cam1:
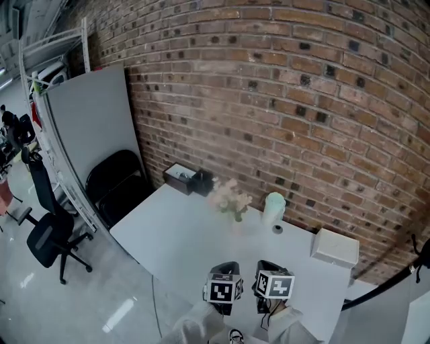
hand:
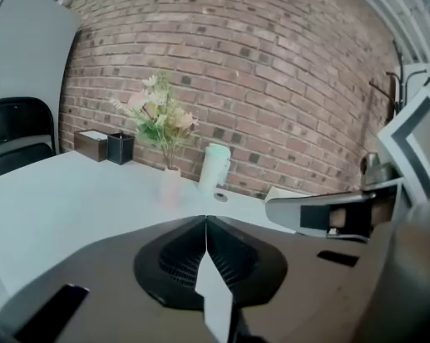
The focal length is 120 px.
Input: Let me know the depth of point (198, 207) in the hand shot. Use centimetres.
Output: 40.8 centimeters
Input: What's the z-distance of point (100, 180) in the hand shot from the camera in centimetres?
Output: 33.2 centimeters
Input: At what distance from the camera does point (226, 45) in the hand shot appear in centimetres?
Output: 35.2 centimeters
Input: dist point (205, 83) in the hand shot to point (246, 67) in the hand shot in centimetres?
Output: 17.8 centimeters
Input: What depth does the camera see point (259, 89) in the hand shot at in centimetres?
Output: 42.4 centimeters
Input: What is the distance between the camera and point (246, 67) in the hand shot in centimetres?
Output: 39.0 centimeters
